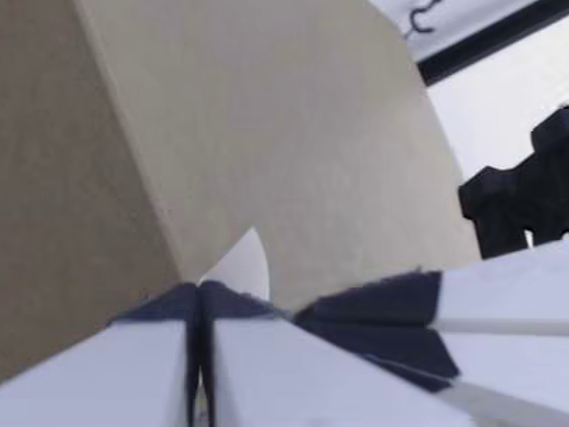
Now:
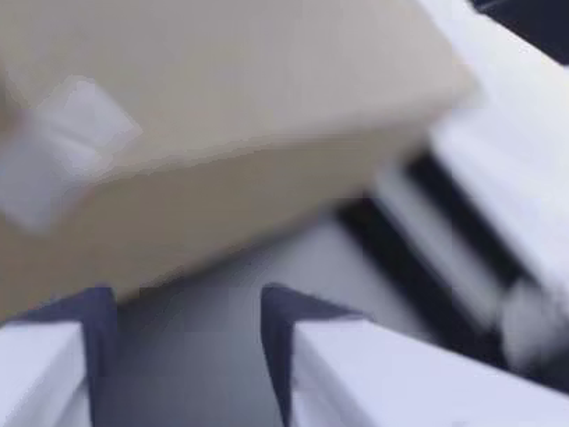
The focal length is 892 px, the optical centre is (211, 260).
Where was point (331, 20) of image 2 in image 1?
[415, 201]
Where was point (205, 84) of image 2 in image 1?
[328, 260]
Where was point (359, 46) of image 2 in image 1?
[435, 236]
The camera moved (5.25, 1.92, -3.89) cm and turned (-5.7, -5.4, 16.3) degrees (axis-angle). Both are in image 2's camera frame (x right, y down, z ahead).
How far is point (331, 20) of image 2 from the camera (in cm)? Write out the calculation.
Same point in image 1: (415, 201)
Lens distortion: small
With the camera's turn undone = (415, 201) rotated by (5.7, 5.4, -16.3) degrees = (469, 40)
Parallax in x = 469 - 331 = 138 px
Pixels from centre = 469 - 211 = 258 px
Depth = (focal length · move right - pixels from centre · move ahead) / parallax = (892 · 5.25 - 258 · (-3.89)) / 138 = (4683 - (-1003.62)) / 138 = 5686.62 / 138 = 41.2 cm
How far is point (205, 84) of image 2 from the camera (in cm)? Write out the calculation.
Same point in image 1: (328, 260)
Lens distortion: small
With the camera's turn undone = (328, 260) rotated by (5.7, 5.4, -16.3) degrees = (397, 126)
Parallax in x = 397 - 205 = 192 px
Pixels from centre = 397 - 211 = 186 px
Depth = (focal length · move right - pixels from centre · move ahead) / parallax = (892 · 5.25 - 186 · (-3.89)) / 192 = (4683 - (-723.54)) / 192 = 5406.54 / 192 = 28.2 cm
